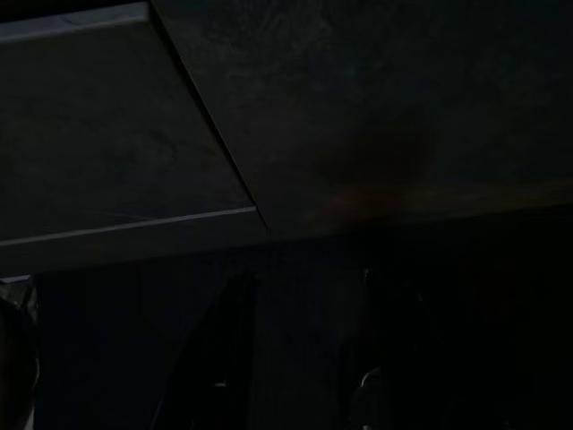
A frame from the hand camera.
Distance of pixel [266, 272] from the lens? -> about 23.5 inches
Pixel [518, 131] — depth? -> about 8.9 inches
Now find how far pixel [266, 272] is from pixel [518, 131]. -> about 17.3 inches
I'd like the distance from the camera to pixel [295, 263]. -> about 23.4 inches
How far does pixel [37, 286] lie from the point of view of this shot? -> about 26.0 inches
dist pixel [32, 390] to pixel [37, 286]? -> about 7.1 inches
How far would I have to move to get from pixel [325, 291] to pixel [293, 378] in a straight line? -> about 5.7 inches
